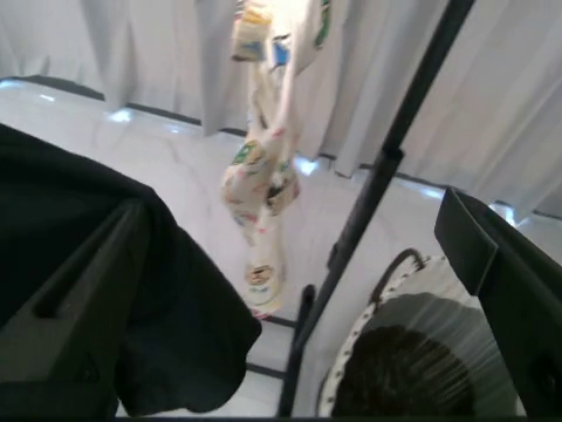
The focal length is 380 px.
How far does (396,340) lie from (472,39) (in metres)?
0.829

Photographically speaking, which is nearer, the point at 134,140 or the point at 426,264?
the point at 426,264

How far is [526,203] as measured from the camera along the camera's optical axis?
1.373 metres

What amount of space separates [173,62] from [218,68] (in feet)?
0.617

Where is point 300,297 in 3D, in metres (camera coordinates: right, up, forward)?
(0.057, -0.257, 1.133)

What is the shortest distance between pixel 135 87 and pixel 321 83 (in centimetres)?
74.0

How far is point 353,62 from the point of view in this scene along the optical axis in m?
1.194

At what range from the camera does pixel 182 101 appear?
1488 mm

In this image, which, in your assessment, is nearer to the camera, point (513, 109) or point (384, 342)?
point (384, 342)

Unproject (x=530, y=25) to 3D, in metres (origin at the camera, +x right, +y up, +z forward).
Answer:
(0.640, 0.476, 0.981)

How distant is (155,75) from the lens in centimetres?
144.7

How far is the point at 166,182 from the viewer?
1345 mm

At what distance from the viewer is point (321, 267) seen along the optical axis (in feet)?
3.946

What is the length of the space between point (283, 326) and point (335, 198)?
529mm

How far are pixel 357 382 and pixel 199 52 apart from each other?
1125mm

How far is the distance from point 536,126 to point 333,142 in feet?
2.103

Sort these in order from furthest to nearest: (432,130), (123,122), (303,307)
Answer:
(123,122) → (432,130) → (303,307)

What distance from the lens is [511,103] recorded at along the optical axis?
45.12 inches

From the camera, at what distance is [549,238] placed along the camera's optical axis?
1404 millimetres

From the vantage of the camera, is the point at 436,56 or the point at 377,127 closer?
the point at 436,56

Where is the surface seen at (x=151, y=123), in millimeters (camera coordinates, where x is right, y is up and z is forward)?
(-520, 350, 1505)

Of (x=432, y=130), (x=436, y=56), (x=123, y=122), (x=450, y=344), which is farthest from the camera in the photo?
(x=123, y=122)

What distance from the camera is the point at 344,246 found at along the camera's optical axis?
1.971 feet
